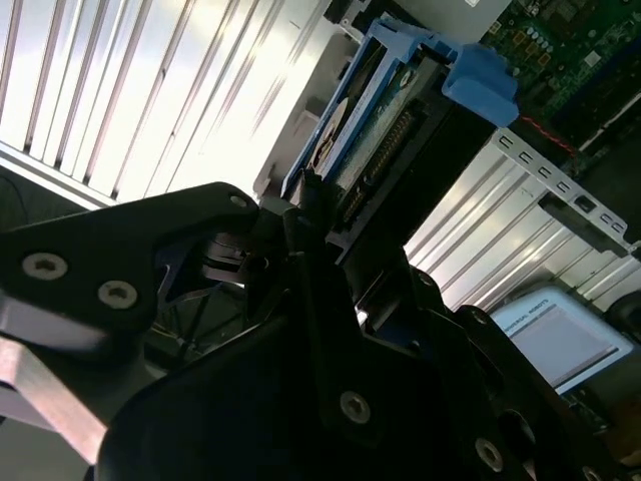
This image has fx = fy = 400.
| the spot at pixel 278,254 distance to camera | 115 mm |
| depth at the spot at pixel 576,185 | 321 mm |
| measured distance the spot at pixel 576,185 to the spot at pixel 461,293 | 314 mm |
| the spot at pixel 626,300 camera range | 596 mm |
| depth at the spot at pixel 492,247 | 562 mm |
